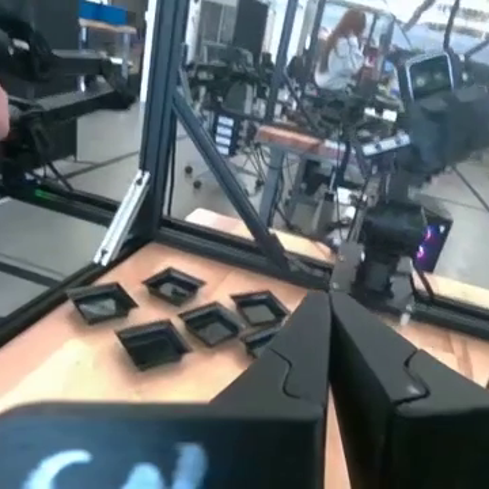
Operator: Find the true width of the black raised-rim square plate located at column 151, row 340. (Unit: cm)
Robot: around 5.7 cm
